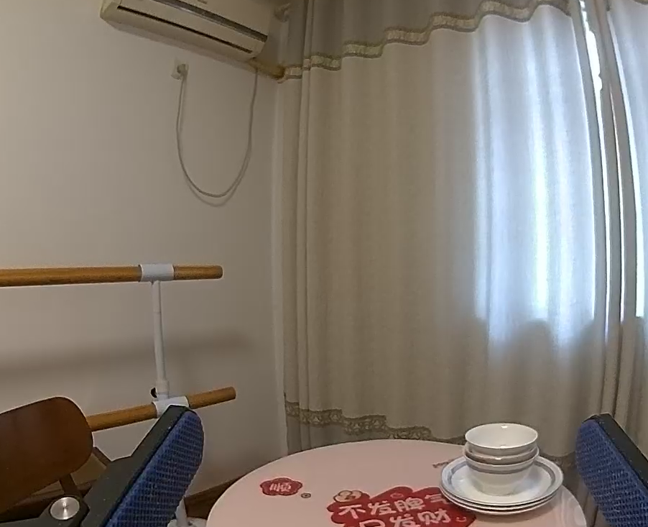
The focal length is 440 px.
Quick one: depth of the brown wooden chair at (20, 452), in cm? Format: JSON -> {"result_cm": 78.0}
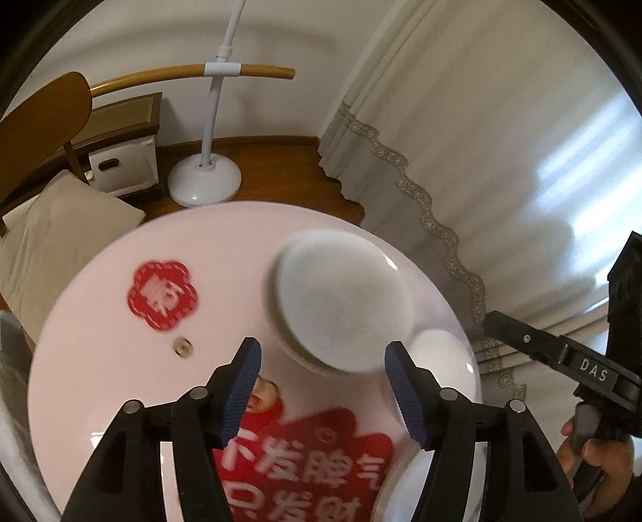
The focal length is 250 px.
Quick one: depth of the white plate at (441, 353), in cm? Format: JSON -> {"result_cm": 25.2}
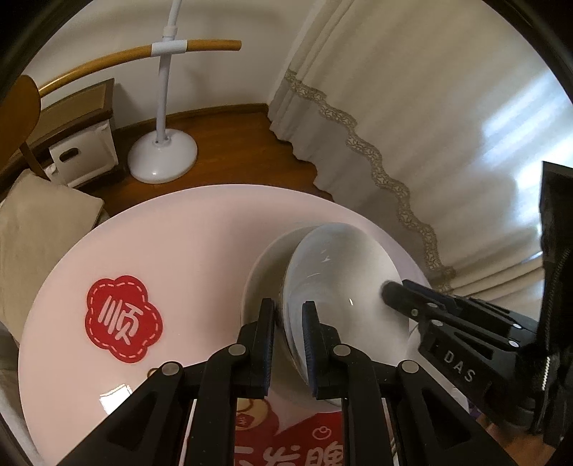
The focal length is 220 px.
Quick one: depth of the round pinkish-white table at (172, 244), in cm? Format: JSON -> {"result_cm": 18.5}
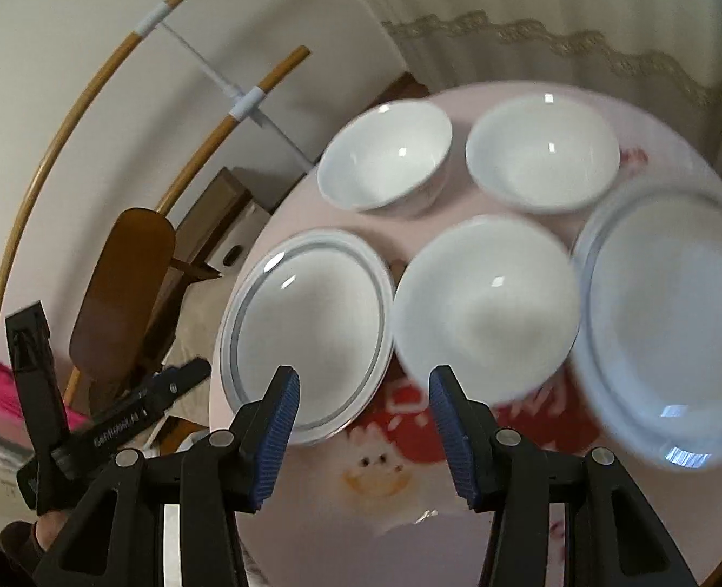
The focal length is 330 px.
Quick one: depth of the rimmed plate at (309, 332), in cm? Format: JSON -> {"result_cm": 32.9}
